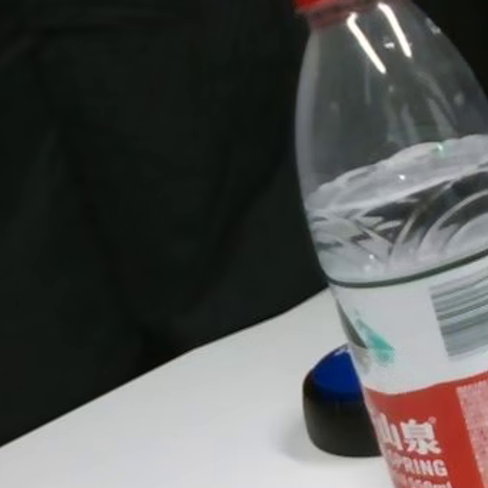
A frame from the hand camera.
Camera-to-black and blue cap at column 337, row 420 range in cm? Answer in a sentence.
Along the camera's viewing axis, the black and blue cap at column 337, row 420 is 42.5cm out.
